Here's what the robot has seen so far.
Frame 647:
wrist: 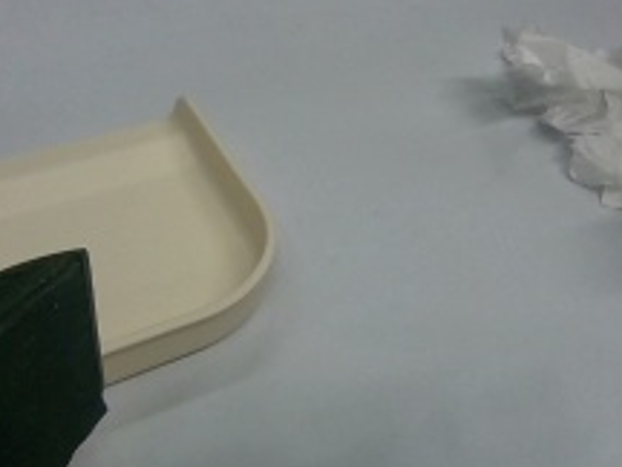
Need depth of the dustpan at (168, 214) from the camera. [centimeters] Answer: 21.0
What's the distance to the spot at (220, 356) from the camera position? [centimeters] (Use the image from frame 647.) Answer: 17.5
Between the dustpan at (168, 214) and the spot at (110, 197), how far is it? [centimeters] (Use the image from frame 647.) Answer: 2.1
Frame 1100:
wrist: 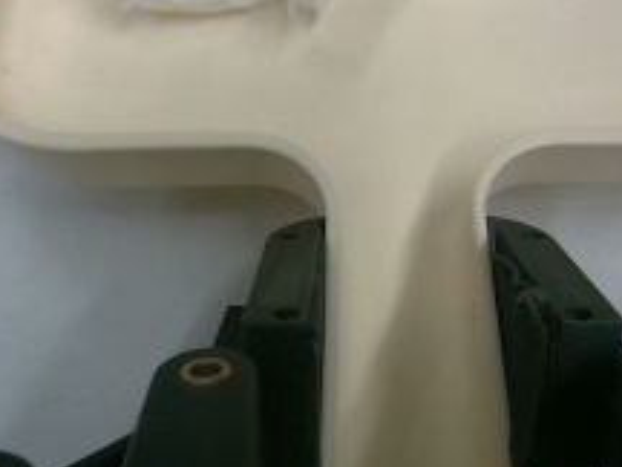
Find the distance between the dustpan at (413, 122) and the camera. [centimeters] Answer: 13.0
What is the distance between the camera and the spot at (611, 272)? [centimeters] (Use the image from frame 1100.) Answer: 13.5
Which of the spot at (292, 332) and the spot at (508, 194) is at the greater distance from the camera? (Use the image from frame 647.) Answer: spot at (508, 194)
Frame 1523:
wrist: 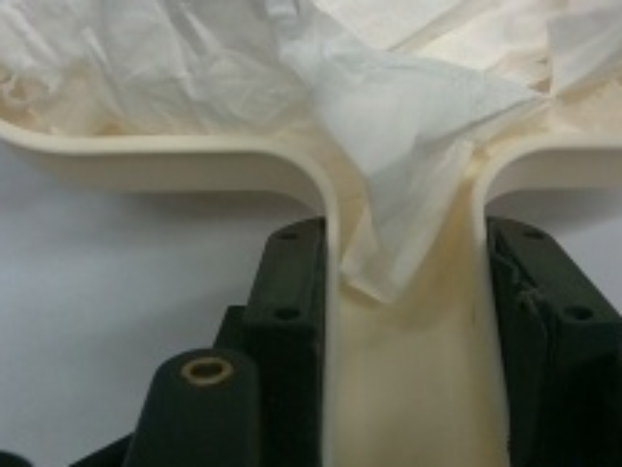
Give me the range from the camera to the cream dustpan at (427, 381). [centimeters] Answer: 8.9
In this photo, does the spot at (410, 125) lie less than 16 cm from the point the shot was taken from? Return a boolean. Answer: true
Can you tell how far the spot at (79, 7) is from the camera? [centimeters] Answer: 10.7
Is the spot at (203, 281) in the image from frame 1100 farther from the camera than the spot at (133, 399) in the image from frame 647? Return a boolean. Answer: false
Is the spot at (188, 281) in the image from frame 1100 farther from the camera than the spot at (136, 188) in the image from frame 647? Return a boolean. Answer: false
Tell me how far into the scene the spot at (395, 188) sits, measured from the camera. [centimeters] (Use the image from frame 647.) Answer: 23.2
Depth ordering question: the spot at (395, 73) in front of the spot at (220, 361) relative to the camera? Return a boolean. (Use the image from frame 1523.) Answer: false
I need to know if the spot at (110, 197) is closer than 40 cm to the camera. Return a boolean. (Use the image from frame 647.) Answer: true
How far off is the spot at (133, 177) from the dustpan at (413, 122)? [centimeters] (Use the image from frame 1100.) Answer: 5.7
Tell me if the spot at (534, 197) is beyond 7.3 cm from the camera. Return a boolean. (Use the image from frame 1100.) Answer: true
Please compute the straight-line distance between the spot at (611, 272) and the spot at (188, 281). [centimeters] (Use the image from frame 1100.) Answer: 9.4
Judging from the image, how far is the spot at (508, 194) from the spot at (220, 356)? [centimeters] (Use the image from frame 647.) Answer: 12.8
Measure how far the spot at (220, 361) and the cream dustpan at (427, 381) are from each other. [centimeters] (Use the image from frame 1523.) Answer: 3.3
